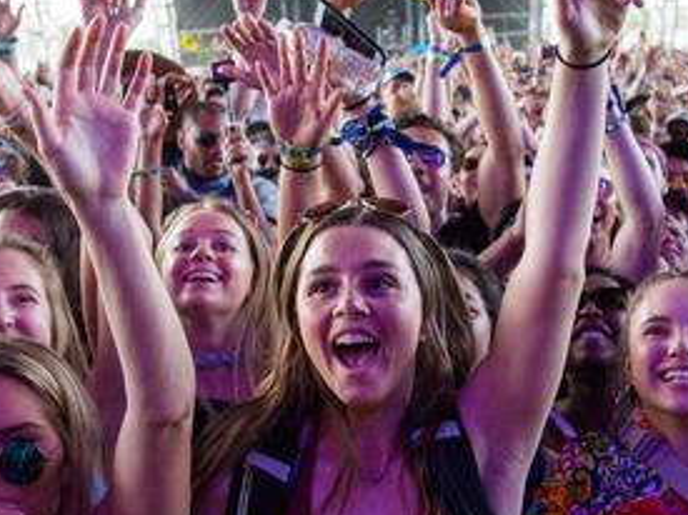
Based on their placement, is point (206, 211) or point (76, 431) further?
point (206, 211)

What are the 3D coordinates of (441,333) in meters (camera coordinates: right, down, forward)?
(0.18, 0.15, 2.61)

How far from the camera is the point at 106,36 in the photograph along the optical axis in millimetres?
2521

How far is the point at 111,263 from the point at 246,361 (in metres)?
1.15

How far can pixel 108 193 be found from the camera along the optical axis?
228 cm

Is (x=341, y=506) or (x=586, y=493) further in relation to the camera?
(x=586, y=493)

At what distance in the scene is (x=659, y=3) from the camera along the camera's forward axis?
21.4 metres

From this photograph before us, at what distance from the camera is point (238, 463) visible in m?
2.48

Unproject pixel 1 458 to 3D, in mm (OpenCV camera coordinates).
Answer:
(-593, 348, 2313)

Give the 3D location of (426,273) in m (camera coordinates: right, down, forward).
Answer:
(0.16, 0.03, 2.60)

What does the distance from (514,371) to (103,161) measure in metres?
0.83

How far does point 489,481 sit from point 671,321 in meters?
0.78

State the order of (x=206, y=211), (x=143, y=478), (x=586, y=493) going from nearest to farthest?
(x=143, y=478)
(x=586, y=493)
(x=206, y=211)

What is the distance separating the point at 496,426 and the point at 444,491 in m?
0.19

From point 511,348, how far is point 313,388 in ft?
1.26

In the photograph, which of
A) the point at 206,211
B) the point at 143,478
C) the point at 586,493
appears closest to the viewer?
the point at 143,478

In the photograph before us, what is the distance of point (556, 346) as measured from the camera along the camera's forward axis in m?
2.45

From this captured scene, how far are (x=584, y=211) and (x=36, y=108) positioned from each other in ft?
3.27

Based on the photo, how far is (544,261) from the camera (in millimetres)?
2468

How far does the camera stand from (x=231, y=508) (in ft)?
7.84

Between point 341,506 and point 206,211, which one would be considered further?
point 206,211

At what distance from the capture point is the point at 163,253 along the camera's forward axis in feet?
11.2

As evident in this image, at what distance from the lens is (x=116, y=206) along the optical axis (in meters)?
2.28
